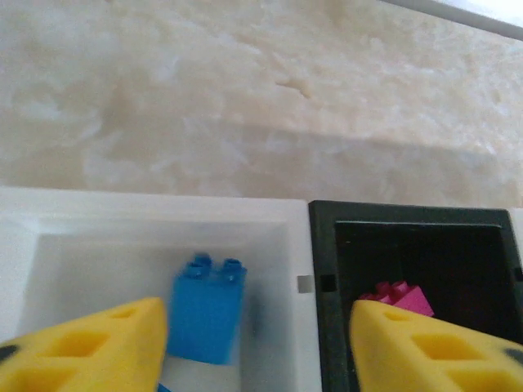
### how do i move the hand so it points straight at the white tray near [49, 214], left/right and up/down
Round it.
7 cm to the left, 2 cm up.

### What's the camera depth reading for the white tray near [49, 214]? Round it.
About 11 cm.

